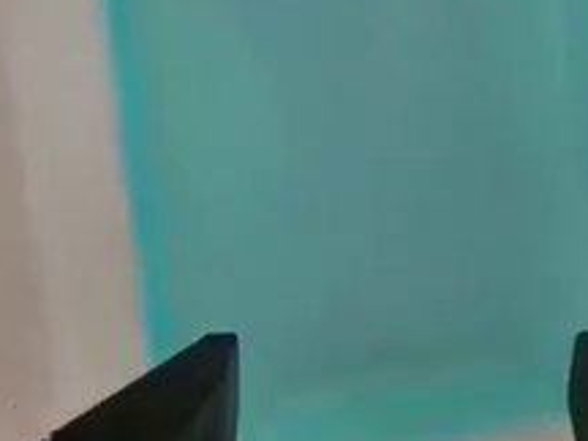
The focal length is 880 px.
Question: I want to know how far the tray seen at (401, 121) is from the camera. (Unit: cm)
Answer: Approx. 34.5 centimeters.

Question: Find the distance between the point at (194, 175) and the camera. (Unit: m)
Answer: Approx. 0.331 meters.

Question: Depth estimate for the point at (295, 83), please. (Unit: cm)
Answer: Approx. 33.8 centimeters.

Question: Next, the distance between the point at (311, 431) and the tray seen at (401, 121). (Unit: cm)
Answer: Approx. 12.5 centimeters.

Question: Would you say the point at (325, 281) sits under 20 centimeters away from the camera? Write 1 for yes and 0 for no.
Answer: 0

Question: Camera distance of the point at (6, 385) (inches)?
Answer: Approx. 12.5 inches.

